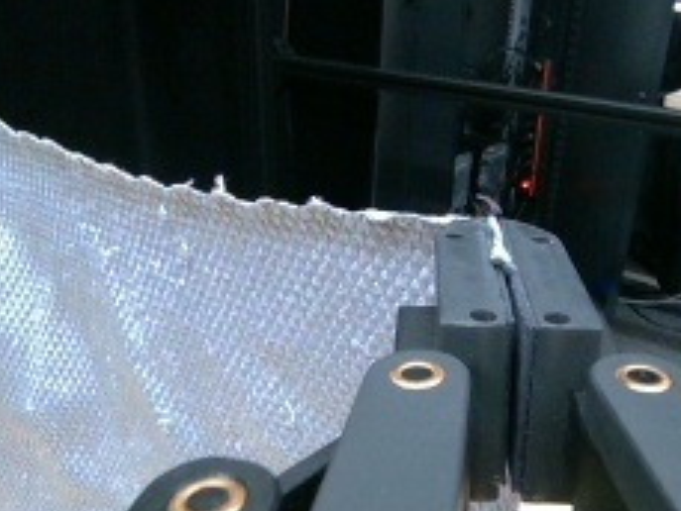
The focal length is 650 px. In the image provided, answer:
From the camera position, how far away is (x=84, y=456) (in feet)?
0.67

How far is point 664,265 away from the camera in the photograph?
1.88m

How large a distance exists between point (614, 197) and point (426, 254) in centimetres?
157.1

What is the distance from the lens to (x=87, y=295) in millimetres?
193

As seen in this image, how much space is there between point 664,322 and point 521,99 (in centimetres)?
106.4

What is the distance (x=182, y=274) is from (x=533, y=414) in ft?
0.39

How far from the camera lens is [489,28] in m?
1.89

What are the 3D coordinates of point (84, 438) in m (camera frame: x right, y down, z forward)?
(-0.074, 0.054, 0.204)

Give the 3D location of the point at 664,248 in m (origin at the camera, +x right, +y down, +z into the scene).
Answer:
(0.996, -0.023, 1.861)

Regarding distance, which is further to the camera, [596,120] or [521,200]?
[521,200]

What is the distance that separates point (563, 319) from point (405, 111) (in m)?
1.48

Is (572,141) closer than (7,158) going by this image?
No

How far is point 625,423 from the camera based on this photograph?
0.202 feet

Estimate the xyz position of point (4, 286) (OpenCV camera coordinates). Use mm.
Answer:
(-97, 9, 204)

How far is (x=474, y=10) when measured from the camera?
184.8 cm

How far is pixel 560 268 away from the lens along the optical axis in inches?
3.62

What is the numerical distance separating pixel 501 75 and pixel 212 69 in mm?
904

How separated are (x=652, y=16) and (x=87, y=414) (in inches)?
58.55

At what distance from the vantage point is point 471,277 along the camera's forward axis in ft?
0.30

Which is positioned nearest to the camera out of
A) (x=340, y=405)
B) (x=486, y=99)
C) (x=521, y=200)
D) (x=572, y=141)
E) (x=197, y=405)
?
(x=340, y=405)

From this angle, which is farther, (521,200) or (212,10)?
(521,200)

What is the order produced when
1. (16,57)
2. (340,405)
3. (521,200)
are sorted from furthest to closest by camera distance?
(521,200), (16,57), (340,405)

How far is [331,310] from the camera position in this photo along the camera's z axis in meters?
0.15
